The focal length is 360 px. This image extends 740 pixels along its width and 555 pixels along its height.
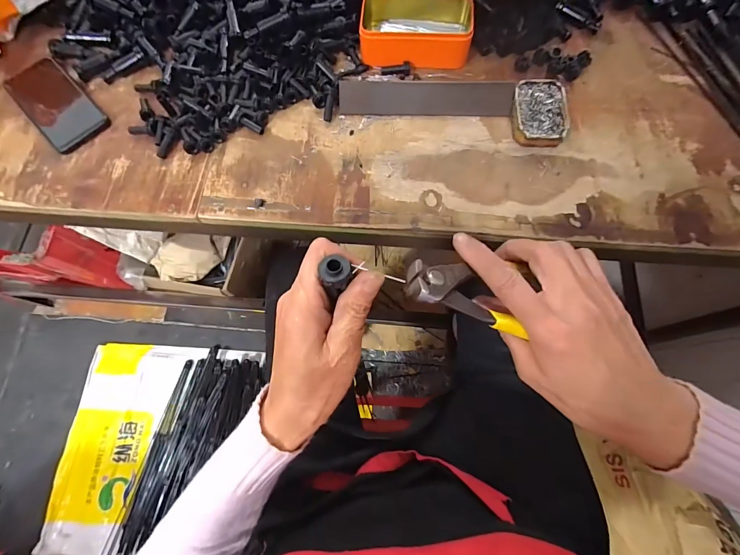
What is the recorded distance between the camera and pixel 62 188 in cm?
44.3

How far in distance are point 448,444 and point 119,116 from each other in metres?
0.619

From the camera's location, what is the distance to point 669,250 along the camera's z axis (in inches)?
15.51

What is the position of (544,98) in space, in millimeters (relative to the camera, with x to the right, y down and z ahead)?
(216, -221, 443)

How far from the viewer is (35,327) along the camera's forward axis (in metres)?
1.137

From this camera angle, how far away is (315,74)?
47.0cm

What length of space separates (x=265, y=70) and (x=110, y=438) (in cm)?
109.5

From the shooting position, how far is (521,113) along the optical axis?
43.8cm

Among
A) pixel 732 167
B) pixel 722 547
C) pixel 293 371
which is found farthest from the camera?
pixel 722 547

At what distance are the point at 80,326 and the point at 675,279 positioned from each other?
1.711 metres

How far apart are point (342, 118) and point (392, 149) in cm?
8.0

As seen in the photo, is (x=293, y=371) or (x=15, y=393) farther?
(x=15, y=393)

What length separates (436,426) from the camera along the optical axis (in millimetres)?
501

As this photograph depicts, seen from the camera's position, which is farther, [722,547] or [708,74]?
[722,547]

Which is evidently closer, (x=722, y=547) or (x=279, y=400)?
(x=279, y=400)

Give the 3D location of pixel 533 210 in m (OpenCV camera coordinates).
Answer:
(0.189, -0.078, 0.415)

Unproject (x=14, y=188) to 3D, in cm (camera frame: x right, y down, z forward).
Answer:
(-43.8, -11.0, 44.0)

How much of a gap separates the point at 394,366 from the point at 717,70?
0.897m

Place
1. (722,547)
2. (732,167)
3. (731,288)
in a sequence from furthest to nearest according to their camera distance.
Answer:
(731,288) → (722,547) → (732,167)

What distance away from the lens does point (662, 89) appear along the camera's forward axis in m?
0.460

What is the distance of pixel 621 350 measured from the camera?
0.718ft

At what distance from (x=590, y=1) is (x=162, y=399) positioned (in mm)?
1303

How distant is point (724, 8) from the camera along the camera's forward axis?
0.464m
